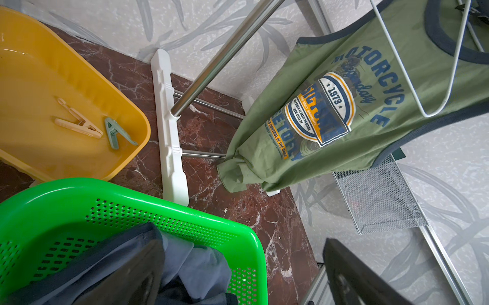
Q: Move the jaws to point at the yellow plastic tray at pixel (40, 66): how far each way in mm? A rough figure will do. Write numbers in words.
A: left three hundred thirty-one millimetres and up seventy-eight millimetres
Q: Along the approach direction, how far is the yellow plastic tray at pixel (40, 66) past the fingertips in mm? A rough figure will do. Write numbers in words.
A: two hundred forty-six millimetres
